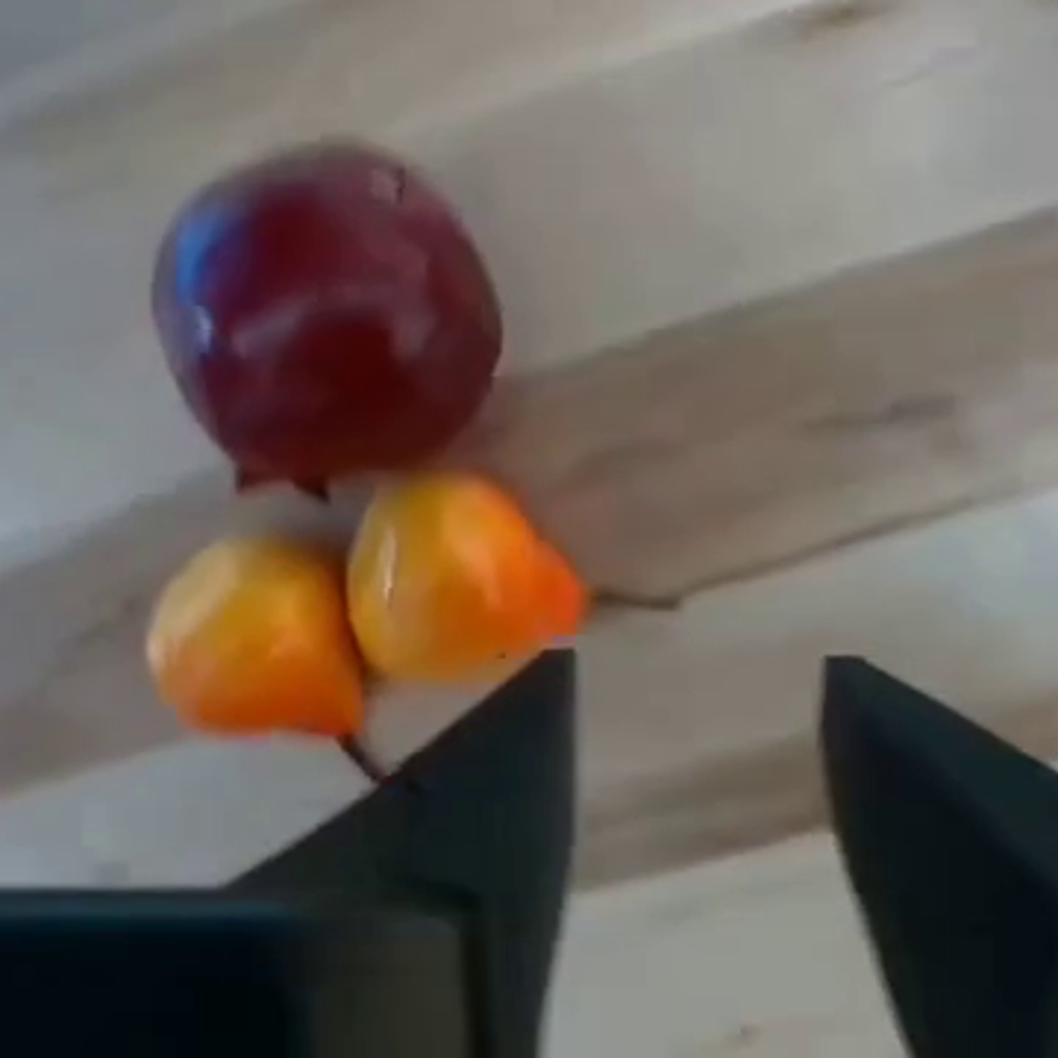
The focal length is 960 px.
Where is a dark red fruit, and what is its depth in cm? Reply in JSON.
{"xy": [327, 318], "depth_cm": 12.4}
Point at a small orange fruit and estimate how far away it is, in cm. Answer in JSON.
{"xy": [257, 665], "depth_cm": 14.3}
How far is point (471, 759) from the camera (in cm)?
7.6
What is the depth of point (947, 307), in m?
0.16
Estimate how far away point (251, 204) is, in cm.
12.4
